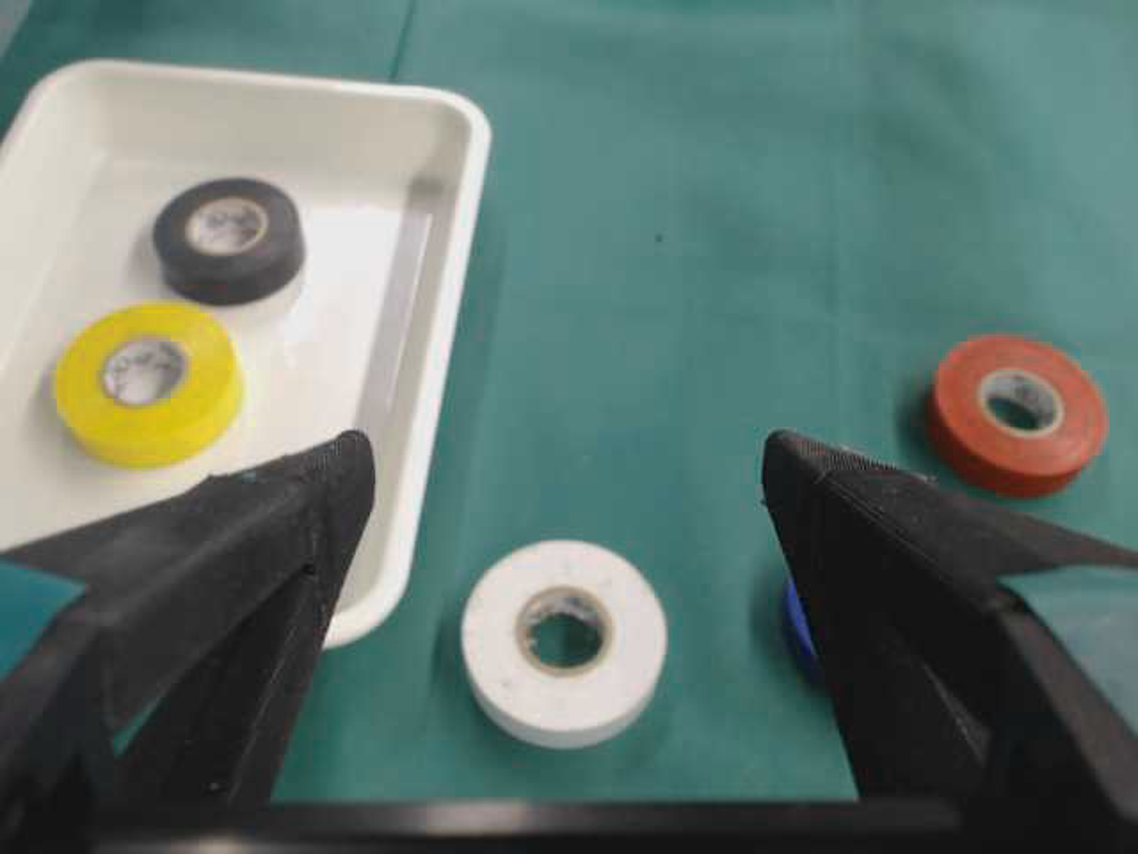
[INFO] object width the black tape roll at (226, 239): 64mm
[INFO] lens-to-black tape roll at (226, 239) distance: 522mm
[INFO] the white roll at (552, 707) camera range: 404mm
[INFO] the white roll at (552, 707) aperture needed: 75mm
